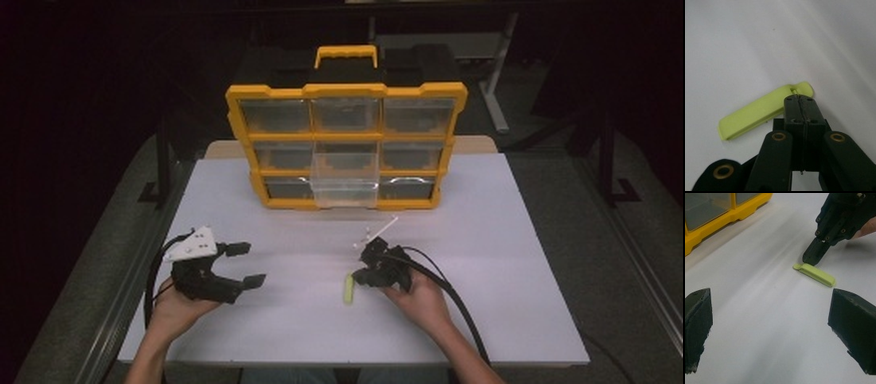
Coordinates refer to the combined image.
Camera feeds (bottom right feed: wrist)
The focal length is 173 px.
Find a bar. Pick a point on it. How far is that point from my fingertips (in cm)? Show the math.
Where the fingertips would meet: pixel (770, 299), depth ~ 11.4 cm
Bar: pixel (814, 274), depth ~ 25.7 cm
Ahead = object depth - fingertip depth = 25.7 - 11.4 = 14.3 cm
Right of the fingertips ~ 7.8 cm
Down from the fingertips ~ -2.8 cm
Straight-line distance = sqrt(ahead**2 + right**2 + down**2) = sqrt(14.3**2 + 7.8**2 + (-2.8)**2) = 16.5 cm
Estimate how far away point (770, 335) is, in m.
0.20
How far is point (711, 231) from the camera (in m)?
0.32
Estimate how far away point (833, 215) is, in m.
0.24
